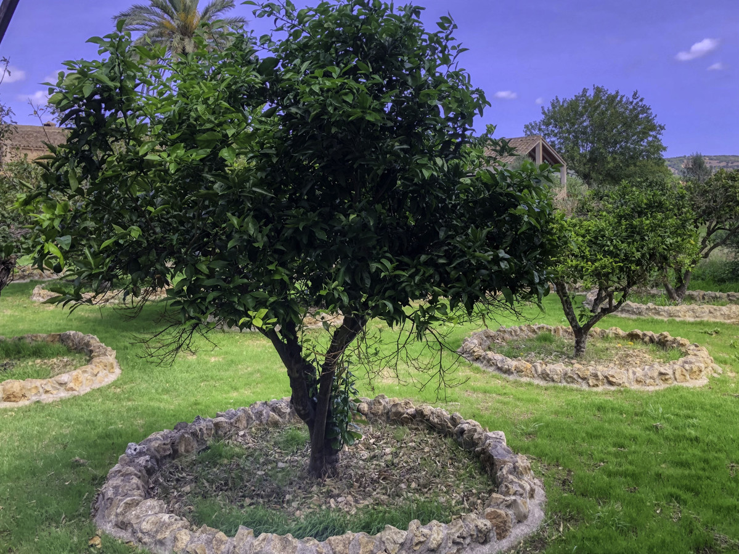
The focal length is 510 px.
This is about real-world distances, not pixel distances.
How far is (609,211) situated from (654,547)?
798cm

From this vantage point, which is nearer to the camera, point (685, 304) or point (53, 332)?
point (53, 332)

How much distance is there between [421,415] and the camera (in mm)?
5722

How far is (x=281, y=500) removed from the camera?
4297 mm

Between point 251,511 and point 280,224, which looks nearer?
point 280,224

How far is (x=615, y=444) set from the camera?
5475 millimetres

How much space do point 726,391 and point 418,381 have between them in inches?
169

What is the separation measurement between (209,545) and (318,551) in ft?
2.41

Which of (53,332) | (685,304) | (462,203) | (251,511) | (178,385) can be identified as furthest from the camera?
(685,304)

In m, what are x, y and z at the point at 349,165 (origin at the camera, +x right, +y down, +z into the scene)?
(-0.12, -0.66, 3.01)

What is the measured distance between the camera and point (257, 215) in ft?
9.36

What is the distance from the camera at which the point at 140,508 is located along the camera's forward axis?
3.80 metres

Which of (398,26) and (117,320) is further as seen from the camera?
(117,320)

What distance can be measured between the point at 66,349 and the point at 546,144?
90.6ft

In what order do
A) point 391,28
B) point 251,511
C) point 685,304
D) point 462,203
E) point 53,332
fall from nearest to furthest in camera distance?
point 391,28
point 462,203
point 251,511
point 53,332
point 685,304

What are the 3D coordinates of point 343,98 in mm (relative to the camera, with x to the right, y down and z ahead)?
(-125, -863, 2455)

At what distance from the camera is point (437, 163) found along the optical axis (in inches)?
113

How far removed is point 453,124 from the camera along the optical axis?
3037mm

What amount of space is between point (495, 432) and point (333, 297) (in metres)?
3.22

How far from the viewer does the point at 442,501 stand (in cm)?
423

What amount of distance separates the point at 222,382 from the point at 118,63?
230 inches

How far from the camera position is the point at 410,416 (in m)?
5.74

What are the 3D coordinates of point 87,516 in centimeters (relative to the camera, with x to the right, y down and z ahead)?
(-225, 191, 406)
